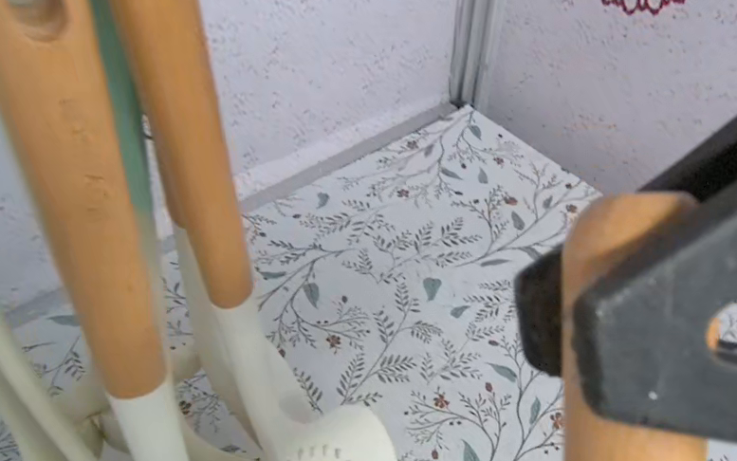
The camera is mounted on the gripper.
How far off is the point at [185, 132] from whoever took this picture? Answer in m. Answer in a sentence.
The camera sees the point at [185, 132] at a depth of 0.173 m.
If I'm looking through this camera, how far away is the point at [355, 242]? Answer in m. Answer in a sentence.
As far as I can tell, the point at [355, 242] is 0.678 m from the camera.
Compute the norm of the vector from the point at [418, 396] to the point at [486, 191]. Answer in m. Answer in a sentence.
The distance of the point at [418, 396] from the point at [486, 191] is about 0.286 m.
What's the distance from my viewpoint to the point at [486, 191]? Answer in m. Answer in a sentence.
The z-distance from the camera to the point at [486, 191] is 0.743 m.
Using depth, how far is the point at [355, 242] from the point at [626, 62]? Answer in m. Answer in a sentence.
As the crow flies, the point at [355, 242] to the point at [626, 62] is 0.383 m.
